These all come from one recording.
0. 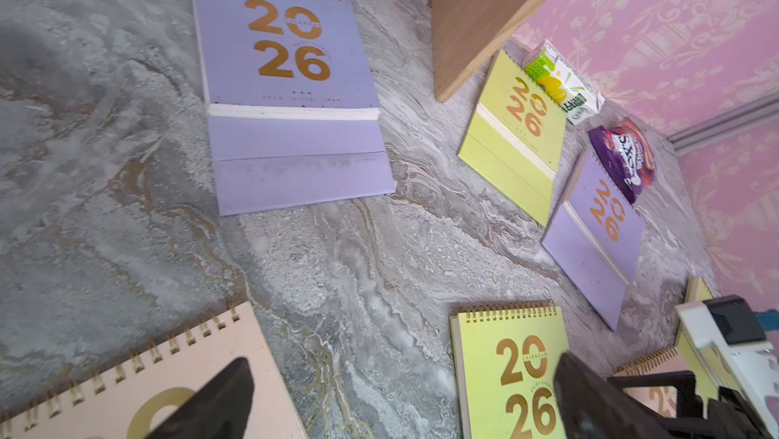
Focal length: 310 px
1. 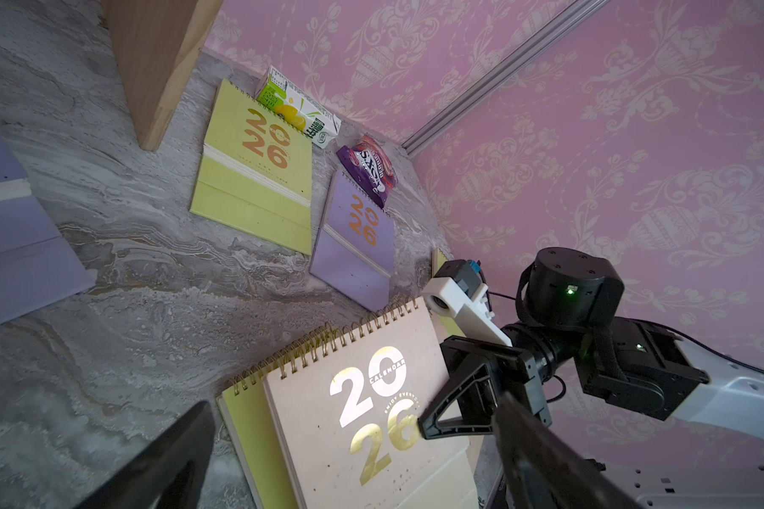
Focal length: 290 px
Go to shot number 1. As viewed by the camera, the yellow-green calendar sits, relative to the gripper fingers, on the left.
